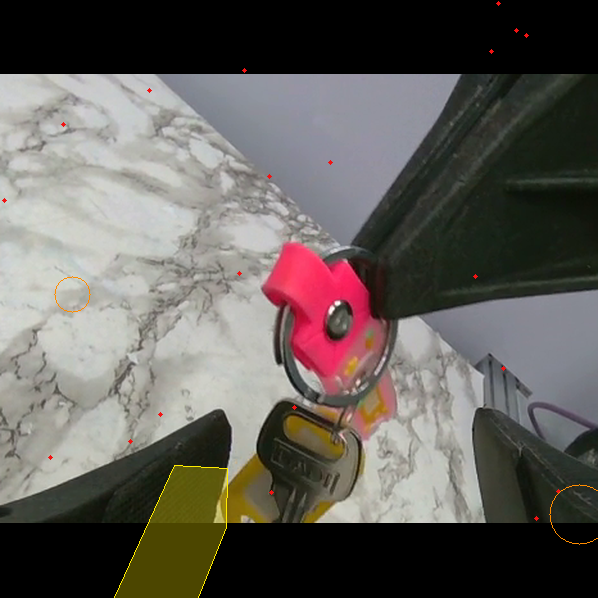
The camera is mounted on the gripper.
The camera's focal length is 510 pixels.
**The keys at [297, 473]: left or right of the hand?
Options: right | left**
left

